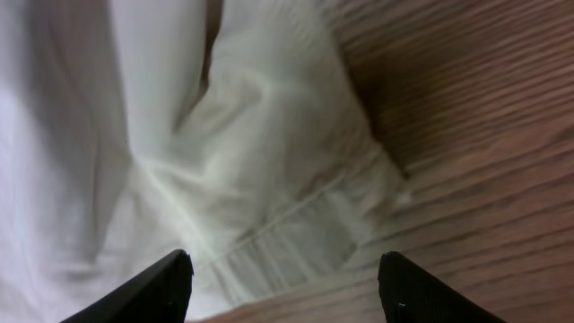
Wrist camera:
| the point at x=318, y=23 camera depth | 4.1 inches |
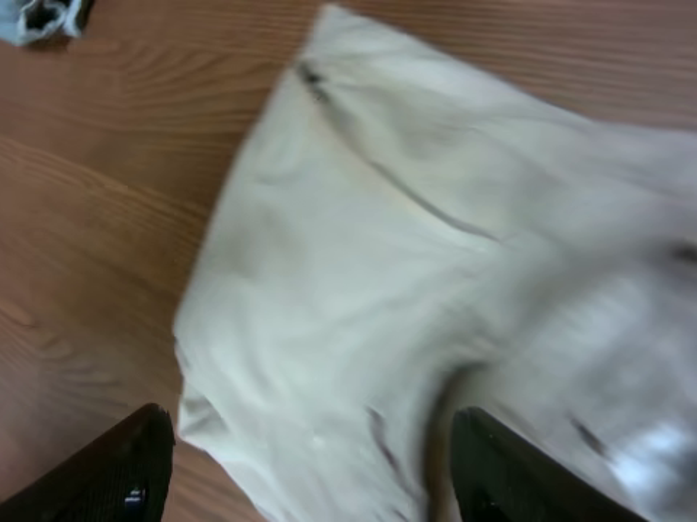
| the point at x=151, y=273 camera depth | 14.8 inches |
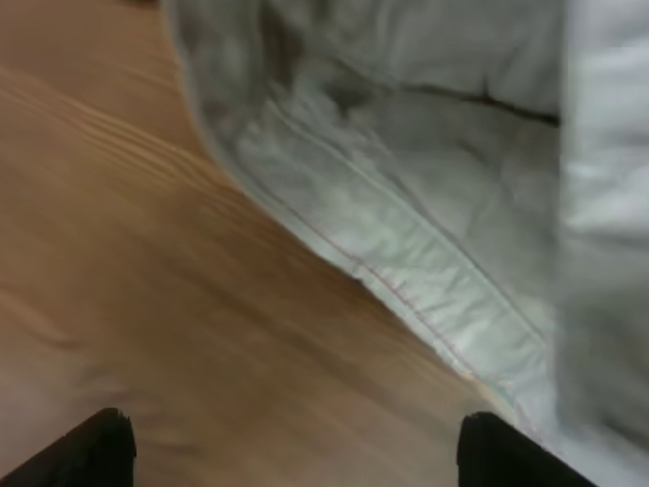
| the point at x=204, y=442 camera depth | 12.7 inches |
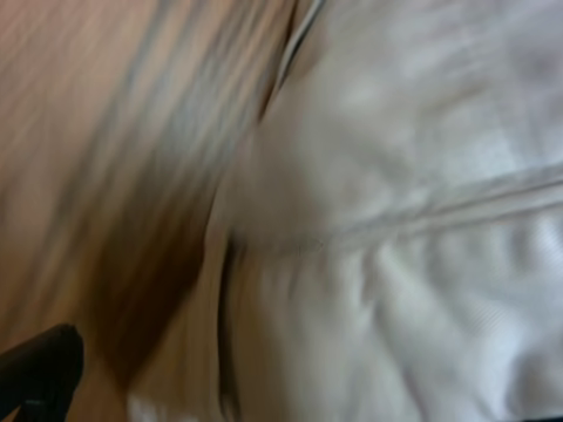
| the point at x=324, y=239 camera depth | 6.2 inches |
